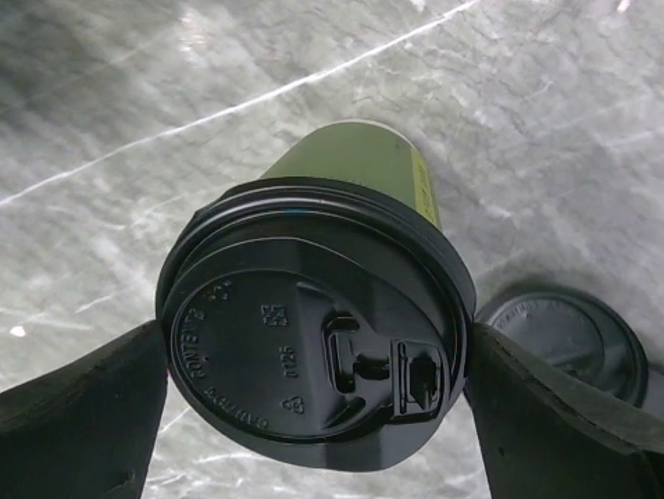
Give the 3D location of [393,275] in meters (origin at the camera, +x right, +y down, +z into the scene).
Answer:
(0.014, 0.006, 0.124)

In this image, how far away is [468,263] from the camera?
0.29 metres

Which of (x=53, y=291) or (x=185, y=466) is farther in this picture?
(x=185, y=466)

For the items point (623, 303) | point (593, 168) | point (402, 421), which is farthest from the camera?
point (623, 303)

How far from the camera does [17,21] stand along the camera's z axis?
26.4 cm

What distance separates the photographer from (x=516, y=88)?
24.5 cm

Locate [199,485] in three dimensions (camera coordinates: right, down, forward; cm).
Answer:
(-9.9, 17.7, 40.3)

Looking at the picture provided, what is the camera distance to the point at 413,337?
0.419 ft

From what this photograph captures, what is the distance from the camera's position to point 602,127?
24.7 cm

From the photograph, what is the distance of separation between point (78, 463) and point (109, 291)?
0.827 feet

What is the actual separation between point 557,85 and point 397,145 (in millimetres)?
90

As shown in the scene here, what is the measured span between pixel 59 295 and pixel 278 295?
260mm

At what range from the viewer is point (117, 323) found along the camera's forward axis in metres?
0.34

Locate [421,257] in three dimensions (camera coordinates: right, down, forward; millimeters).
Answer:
(21, 2, 129)

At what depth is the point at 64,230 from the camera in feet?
1.03

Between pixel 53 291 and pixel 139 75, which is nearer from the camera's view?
pixel 139 75

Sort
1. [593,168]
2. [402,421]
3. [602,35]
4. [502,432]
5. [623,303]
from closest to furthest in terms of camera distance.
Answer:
1. [502,432]
2. [402,421]
3. [602,35]
4. [593,168]
5. [623,303]

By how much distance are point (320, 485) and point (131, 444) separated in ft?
0.97

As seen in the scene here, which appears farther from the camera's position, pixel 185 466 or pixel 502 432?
pixel 185 466

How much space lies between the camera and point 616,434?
0.07 m

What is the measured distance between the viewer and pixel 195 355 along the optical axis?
0.14 m

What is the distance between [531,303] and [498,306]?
1.7 cm

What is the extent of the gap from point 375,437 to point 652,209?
195 mm
